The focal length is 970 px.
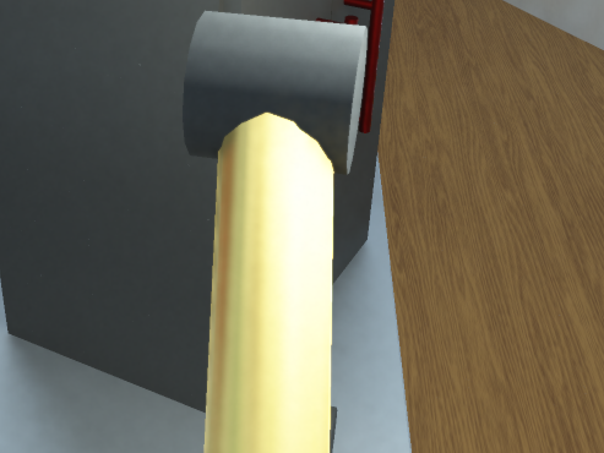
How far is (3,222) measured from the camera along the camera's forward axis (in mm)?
885

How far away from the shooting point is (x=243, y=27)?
39.9 cm

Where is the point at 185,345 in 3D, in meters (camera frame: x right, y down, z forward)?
(-0.103, 0.106, 0.858)

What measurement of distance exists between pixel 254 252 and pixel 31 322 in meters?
0.621

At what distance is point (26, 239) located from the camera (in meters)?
0.882

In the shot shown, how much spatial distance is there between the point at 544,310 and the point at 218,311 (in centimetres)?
216.5

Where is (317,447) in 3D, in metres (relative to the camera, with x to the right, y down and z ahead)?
(0.006, 0.083, 0.366)

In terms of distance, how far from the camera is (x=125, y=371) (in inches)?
35.92

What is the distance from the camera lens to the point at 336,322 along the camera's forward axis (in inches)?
39.90

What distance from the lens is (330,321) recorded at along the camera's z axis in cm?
39.1

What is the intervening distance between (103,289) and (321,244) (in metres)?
0.519

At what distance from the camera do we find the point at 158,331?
2.834 feet

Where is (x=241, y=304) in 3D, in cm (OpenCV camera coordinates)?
(-2.3, 3.0, 37.3)

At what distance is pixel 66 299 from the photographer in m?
0.899

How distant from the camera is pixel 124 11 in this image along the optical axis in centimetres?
70.9

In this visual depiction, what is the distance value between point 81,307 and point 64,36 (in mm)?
271
